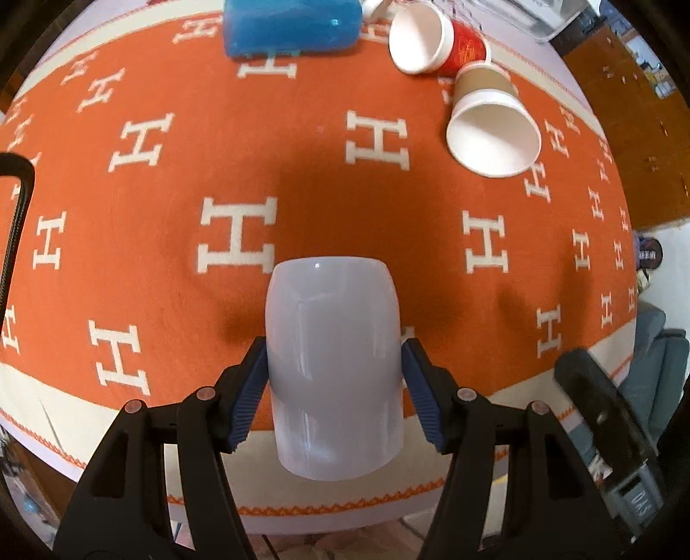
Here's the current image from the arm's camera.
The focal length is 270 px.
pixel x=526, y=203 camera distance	19.7 cm
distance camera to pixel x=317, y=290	9.6 cm
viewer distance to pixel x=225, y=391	7.8 cm
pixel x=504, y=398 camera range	17.5 cm
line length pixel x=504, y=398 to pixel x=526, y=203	17.6 cm
